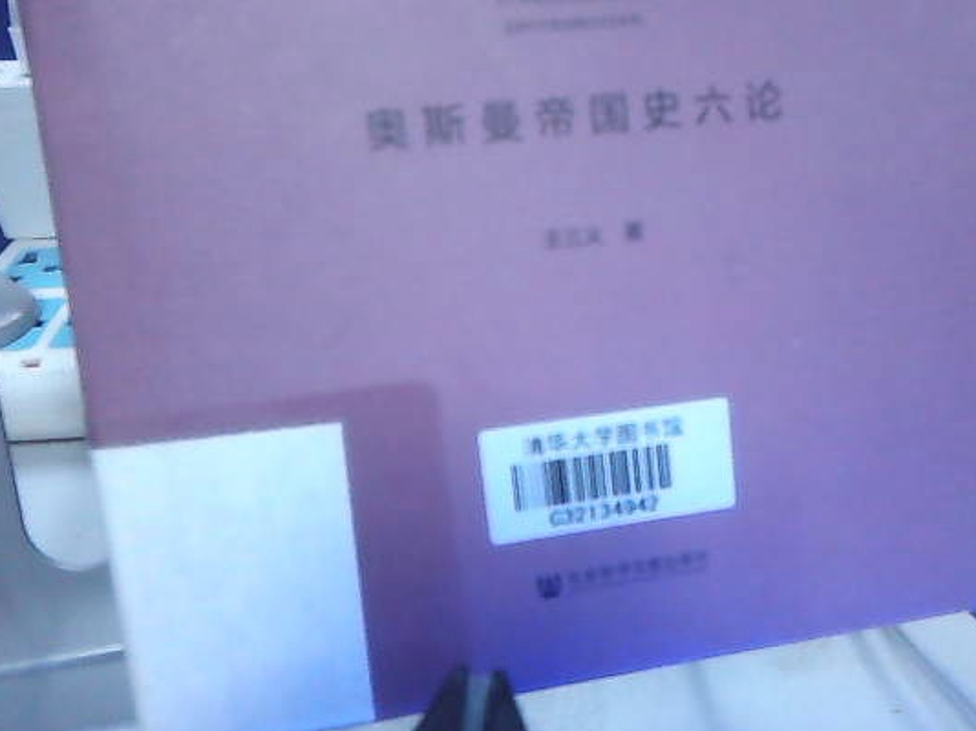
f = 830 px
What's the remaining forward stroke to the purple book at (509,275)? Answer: around 4.8 centimeters
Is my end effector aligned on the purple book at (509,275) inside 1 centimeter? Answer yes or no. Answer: no
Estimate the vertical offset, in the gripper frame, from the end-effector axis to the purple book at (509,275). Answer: up by 3.0 centimeters
